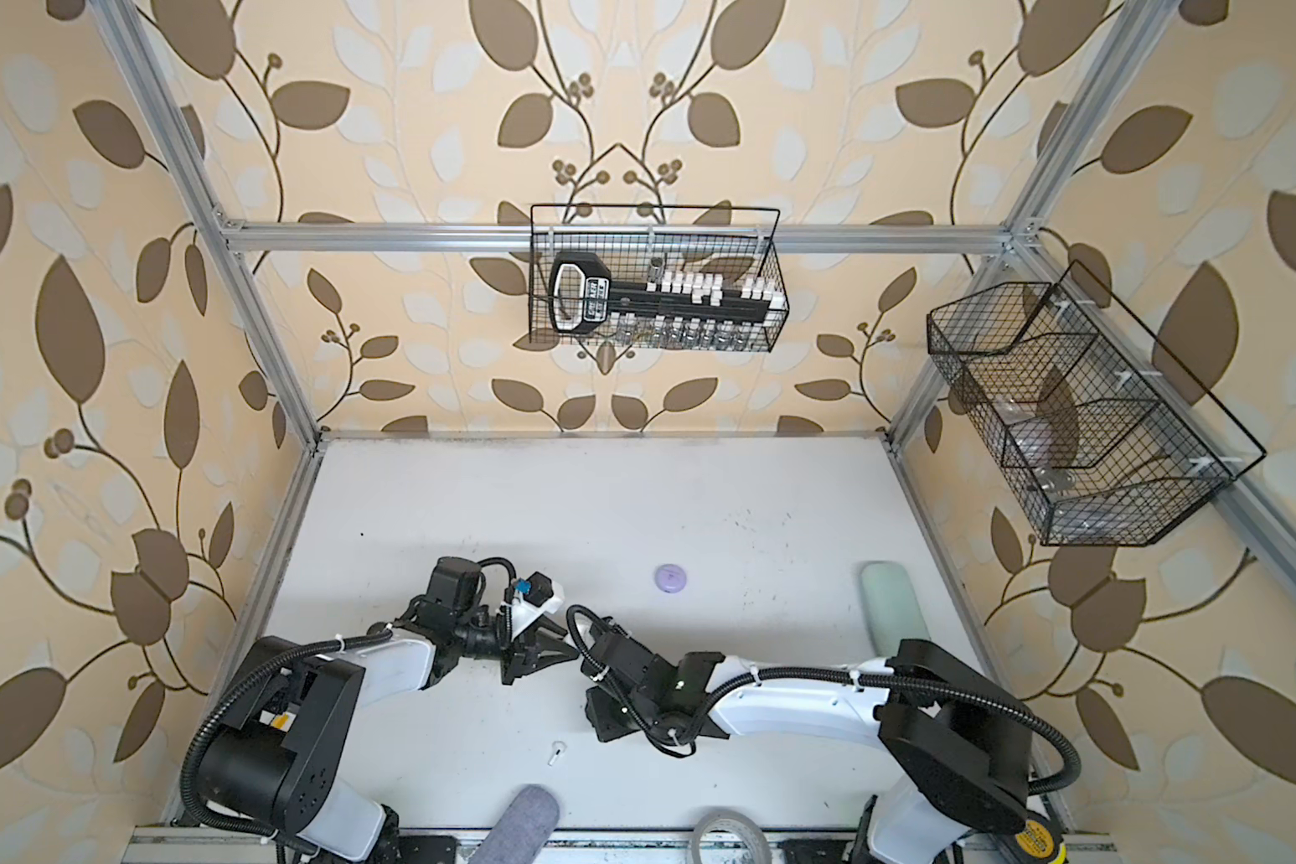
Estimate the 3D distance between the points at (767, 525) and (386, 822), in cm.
75.7
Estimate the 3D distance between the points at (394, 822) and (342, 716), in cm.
28.1
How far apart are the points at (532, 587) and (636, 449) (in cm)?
53.8
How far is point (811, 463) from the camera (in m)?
1.230
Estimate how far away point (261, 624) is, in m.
1.002
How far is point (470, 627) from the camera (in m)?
0.773
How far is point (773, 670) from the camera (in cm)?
56.3
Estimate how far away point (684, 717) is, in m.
0.620
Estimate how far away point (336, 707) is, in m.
0.470
